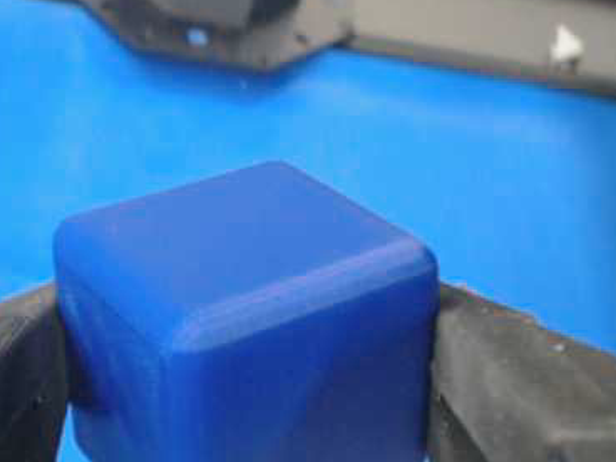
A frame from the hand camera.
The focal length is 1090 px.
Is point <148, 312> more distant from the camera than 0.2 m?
No

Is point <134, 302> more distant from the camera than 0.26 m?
No

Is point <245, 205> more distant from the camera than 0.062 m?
Yes

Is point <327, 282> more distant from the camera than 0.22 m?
No

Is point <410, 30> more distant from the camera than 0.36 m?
Yes

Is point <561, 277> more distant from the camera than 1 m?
No

